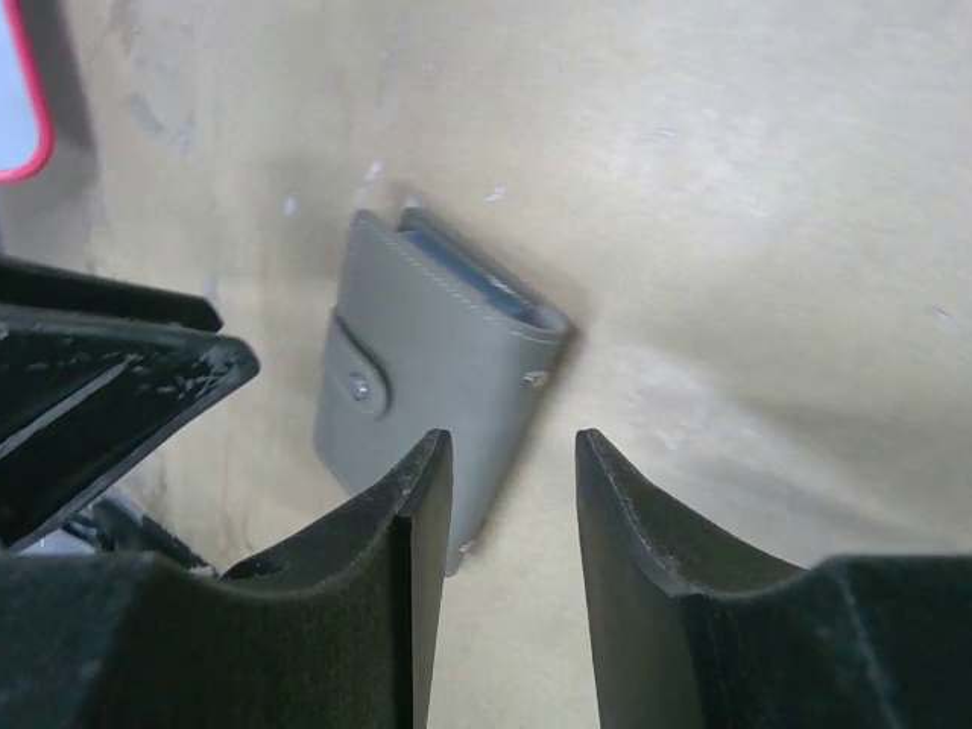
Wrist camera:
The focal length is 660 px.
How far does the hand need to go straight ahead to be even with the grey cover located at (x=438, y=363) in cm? 4.4cm
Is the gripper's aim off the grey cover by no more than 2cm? no
